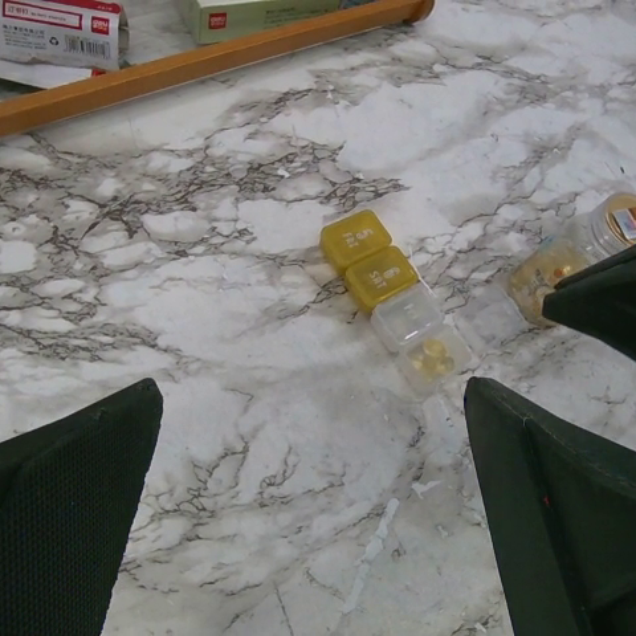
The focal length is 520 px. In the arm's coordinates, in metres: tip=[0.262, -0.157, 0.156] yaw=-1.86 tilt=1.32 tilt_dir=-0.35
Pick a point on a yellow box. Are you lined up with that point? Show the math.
Yellow box: pixel (382, 274)
Spot straight below the gripper: (259, 472)
Gap right in the image ≈ 0.064 m
Gap up in the image ≈ 0.113 m
Image right, in the arm's axes = (cos(yaw), sin(yaw)) = (cos(-1.86), sin(-1.86)) = (-0.285, -0.958)
Image up, in the arm's axes = (-sin(yaw), cos(yaw)) = (0.958, -0.285)
Move = gap right × image right + gap up × image up = 0.064 × (-0.285, -0.958) + 0.113 × (0.958, -0.285) = (0.090, -0.094) m
Goal = tip + move = (0.262, -0.157) + (0.090, -0.094) = (0.352, -0.251) m
Distance to move = √(0.090² + (-0.094)²) = 0.130 m
Lined up (within 0.02 m)? 0.130 ≥ 0.02, so no
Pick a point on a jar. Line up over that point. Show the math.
Jar: pixel (596, 235)
Spot straight below the gripper: (259, 472)
Gap right in the image ≈ 0.170 m
Gap up in the image ≈ 0.119 m
Image right, in the arm's axes = (cos(yaw), sin(yaw)) = (cos(-1.86), sin(-1.86)) = (-0.285, -0.958)
Image up, in the arm's axes = (-sin(yaw), cos(yaw)) = (0.958, -0.285)
Move = gap right × image right + gap up × image up = 0.170 × (-0.285, -0.958) + 0.119 × (0.958, -0.285) = (0.066, -0.197) m
Goal = tip + move = (0.262, -0.157) + (0.066, -0.197) = (0.328, -0.354) m
Distance to move = √(0.066² + (-0.197)²) = 0.208 m
Lined up before moving (within 0.02 m)? 0.208 ≥ 0.02, so no
